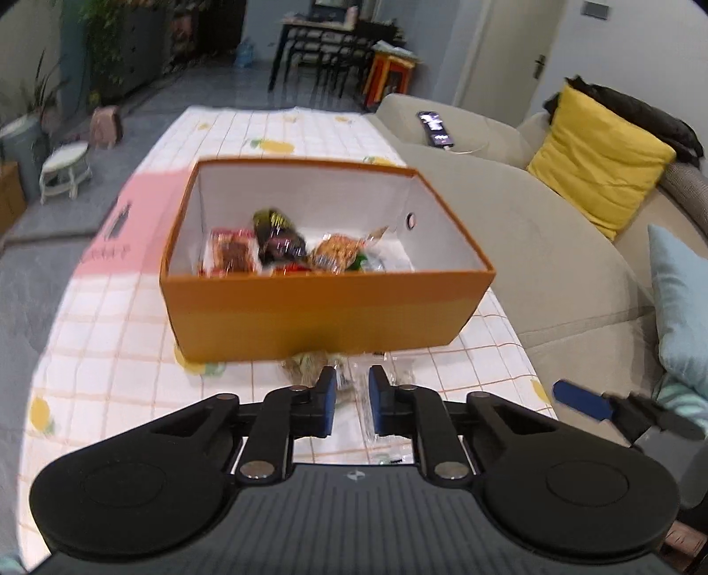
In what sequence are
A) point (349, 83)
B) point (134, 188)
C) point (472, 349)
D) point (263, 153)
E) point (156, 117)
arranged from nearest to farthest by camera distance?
point (472, 349)
point (134, 188)
point (263, 153)
point (156, 117)
point (349, 83)

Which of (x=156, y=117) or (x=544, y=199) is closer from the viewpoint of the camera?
(x=544, y=199)

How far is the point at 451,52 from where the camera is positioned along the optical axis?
189.2cm

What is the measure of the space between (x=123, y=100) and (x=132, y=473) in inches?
135.96

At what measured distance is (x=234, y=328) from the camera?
10.25 inches

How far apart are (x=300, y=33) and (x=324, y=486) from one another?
3.96m

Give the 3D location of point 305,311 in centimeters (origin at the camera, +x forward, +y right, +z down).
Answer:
(26.5, -4.0, 1.3)

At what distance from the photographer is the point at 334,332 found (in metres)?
0.30

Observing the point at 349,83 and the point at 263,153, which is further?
the point at 349,83

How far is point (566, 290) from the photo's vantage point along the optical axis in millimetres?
524

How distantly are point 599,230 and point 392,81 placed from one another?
2.25 meters

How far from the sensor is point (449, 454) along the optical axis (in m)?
0.07

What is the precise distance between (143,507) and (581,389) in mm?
253

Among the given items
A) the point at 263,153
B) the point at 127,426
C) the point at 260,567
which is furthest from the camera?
the point at 263,153

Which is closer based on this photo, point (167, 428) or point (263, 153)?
point (167, 428)

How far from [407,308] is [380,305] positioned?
0.03 meters

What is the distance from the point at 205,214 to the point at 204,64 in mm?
4905

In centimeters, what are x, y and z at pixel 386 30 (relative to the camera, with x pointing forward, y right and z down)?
(229.6, 28.7, -242.1)

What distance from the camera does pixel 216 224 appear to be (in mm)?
414

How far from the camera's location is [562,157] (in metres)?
0.86

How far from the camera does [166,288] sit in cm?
21.2

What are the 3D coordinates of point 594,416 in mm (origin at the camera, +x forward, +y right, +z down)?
(173, 166, 85)

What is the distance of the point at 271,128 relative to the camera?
2.481 ft
